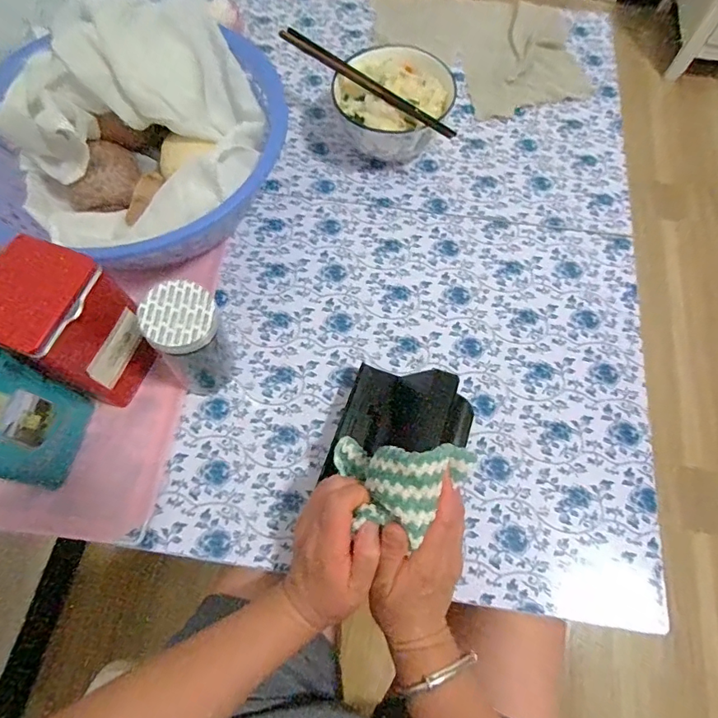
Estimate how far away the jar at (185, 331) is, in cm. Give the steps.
Edge pixels: (151, 287), (230, 380)
True size: about 10.5 cm
Size in pixels = sqrt((230 - 151)^2 + (380 - 287)^2) = 122 px
Focal length: about 460 px
Distance from the camera = focal length * true size / size in pixels = 460 * 10.5 / 122 = 39.6 cm
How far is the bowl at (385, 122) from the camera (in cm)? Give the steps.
Edge pixels: (330, 94), (456, 94)
True size: about 14.7 cm
Size in pixels = 456 - 330 = 126 px
Distance from the camera = focal length * true size / size in pixels = 460 * 14.7 / 126 = 53.7 cm
